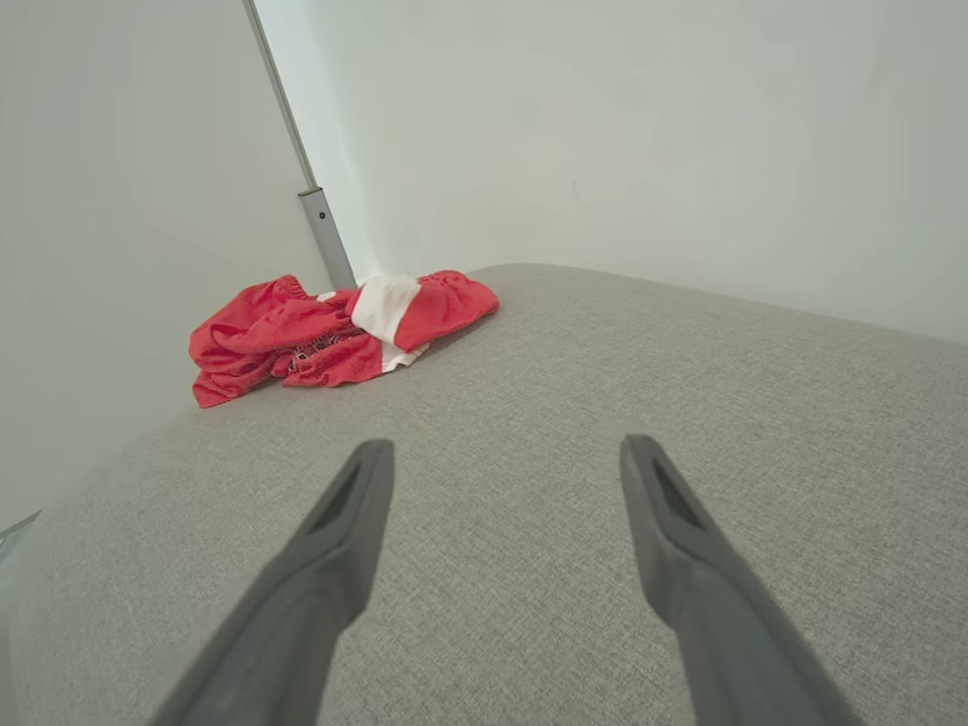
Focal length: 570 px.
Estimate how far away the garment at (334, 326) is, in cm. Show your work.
Physical span: about 23.7 cm
Edges: (190, 350), (496, 300)
Apparent span = sqrt((496 - 190)^2 + (350 - 300)^2) = 310 px
Distance from the camera = focal length * physical span / apparent span = 570 * 23.7 / 310 = 43.6 cm
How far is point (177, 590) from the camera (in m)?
0.274
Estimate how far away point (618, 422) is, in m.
0.284
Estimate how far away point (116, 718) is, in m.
0.227
